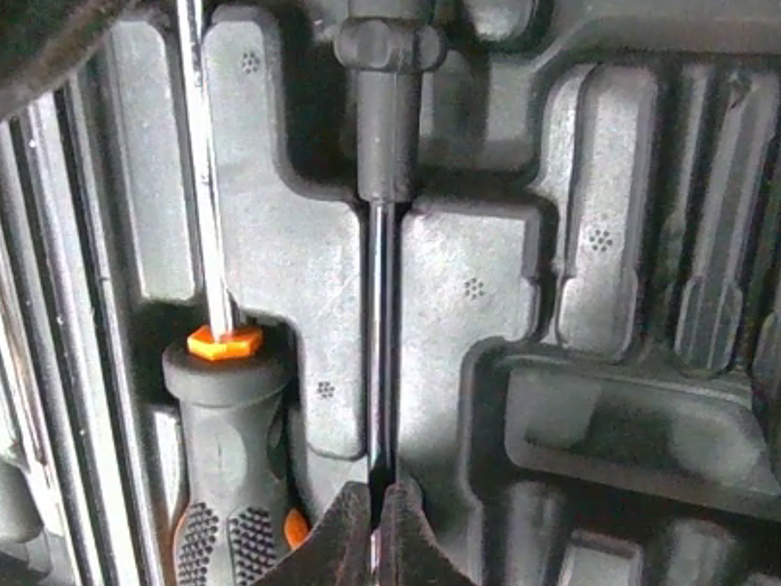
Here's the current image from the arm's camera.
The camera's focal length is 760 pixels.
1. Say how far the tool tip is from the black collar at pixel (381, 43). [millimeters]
83 mm in a straight line.
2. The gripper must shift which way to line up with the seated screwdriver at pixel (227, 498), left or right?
Should be left.
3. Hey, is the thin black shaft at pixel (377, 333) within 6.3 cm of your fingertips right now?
Yes.
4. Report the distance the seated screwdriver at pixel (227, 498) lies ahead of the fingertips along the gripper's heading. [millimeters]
5 mm ahead.
